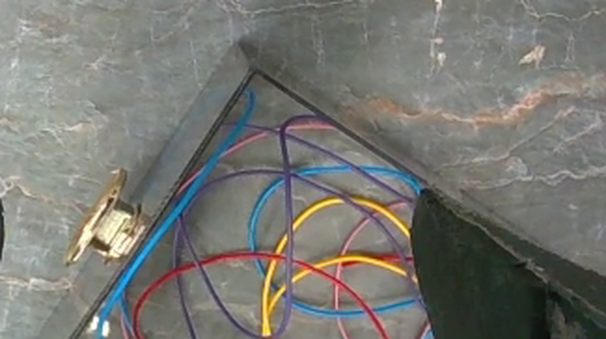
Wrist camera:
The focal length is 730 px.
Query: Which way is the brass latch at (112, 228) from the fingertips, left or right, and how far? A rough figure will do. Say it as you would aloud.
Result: Left by three centimetres
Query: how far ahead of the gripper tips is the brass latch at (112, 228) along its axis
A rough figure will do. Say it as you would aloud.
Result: Six centimetres
